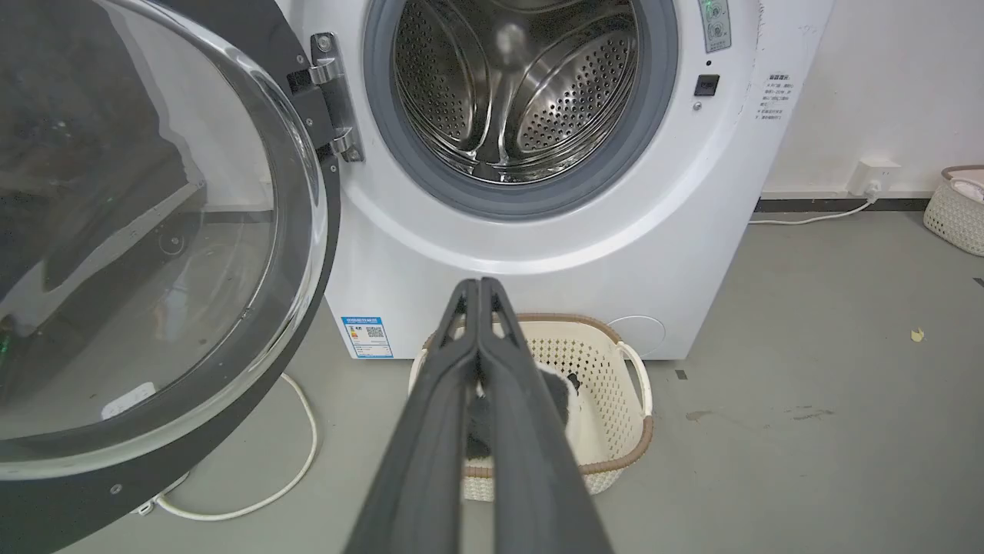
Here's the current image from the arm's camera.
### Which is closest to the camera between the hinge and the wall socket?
The hinge.

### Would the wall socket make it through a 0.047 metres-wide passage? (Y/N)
N.

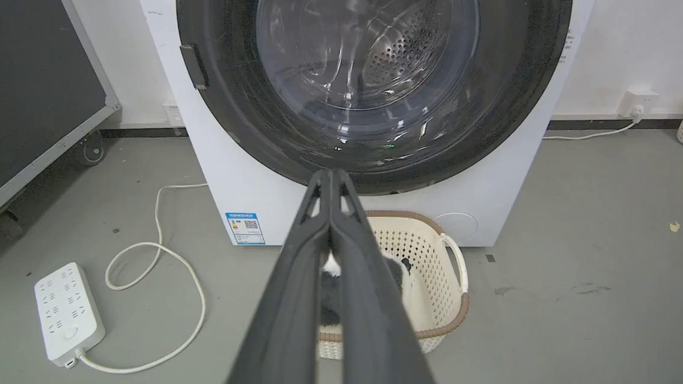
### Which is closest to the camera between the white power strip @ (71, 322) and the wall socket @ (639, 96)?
The white power strip.

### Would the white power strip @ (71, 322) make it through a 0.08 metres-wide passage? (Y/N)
N.

